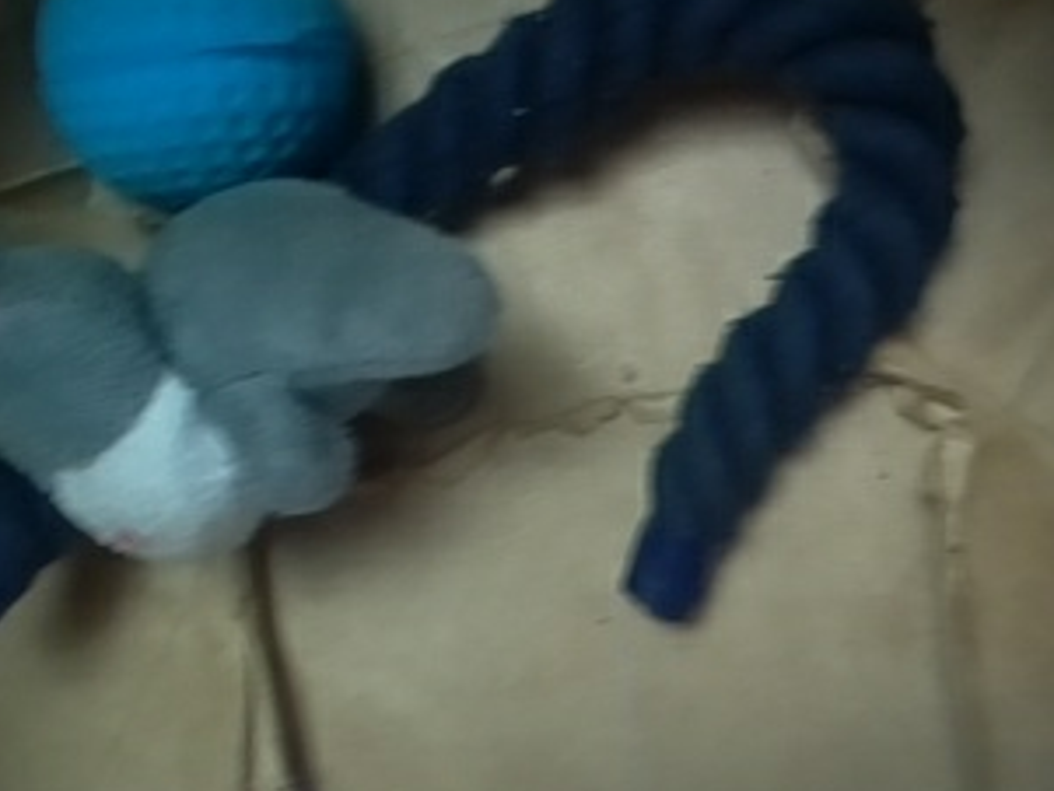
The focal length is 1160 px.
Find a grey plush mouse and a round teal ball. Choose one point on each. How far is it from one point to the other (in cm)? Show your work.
Grey plush mouse: pixel (180, 351), depth ≈ 12.8 cm
Round teal ball: pixel (197, 43), depth ≈ 14.0 cm
Difference across the image ≈ 4.0 cm
Depth difference = 14.0 − 12.8 = 1.2 cm
Straight-line distance = √(difference across the image² + depth difference²) = √(4.0² + 1.2²) = 4.2 cm
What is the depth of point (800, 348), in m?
0.16
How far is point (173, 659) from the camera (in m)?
0.18
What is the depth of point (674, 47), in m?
0.15
